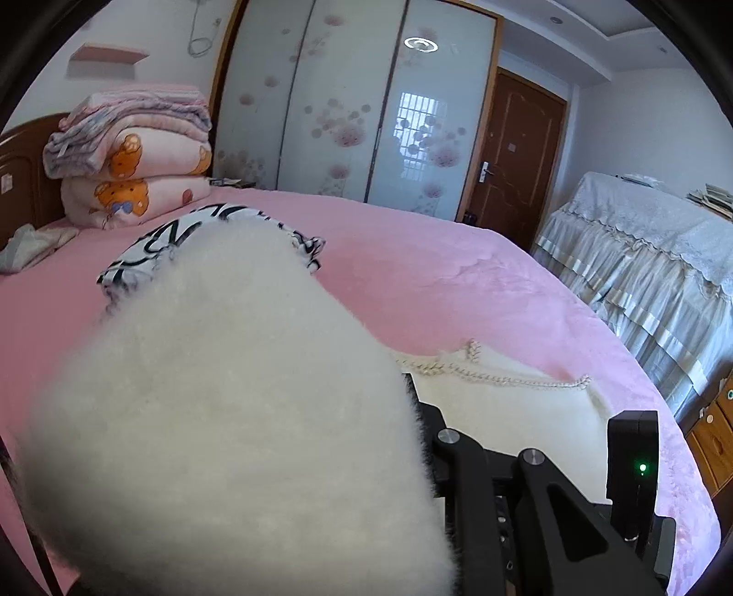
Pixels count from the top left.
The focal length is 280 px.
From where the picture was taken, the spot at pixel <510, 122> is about 2.0 m away.
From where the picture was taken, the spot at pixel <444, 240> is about 1.0 m away.
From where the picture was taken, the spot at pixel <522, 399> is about 0.3 m away.
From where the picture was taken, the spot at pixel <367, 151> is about 1.8 m away.
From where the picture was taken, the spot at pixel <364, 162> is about 1.8 m away.
